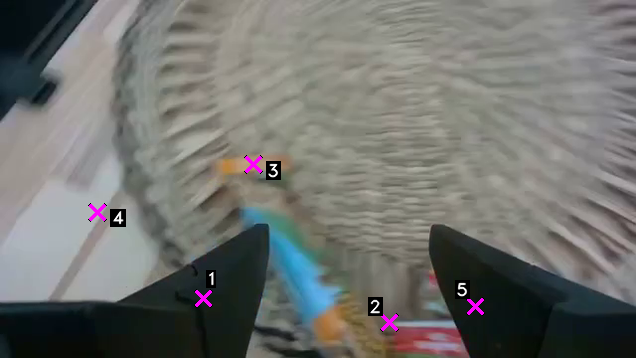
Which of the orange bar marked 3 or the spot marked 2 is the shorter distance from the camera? The spot marked 2.
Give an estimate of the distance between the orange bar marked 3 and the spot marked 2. 11.4 cm.
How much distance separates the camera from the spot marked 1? 5.9 cm.
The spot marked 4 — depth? 18.8 cm.
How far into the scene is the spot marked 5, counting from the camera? 8.0 cm.
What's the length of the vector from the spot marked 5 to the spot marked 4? 20.1 cm.
